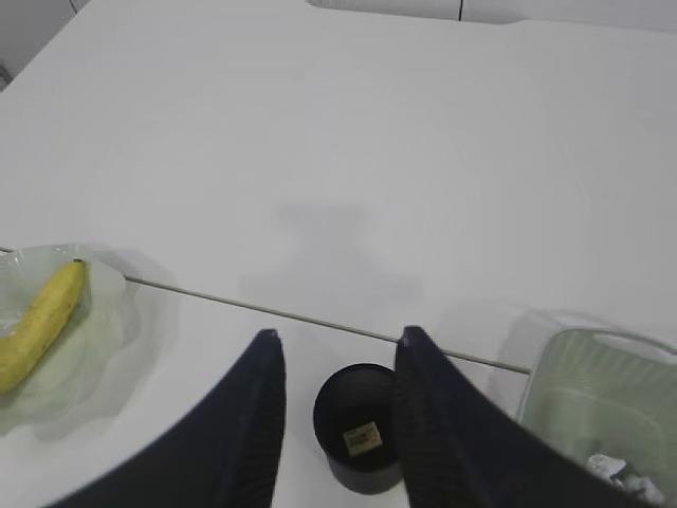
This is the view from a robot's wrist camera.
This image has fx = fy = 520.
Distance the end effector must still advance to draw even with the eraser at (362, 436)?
~0.257 m
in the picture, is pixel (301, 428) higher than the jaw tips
no
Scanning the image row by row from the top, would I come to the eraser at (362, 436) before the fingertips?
no
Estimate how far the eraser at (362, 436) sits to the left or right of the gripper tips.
0.028 m to the right
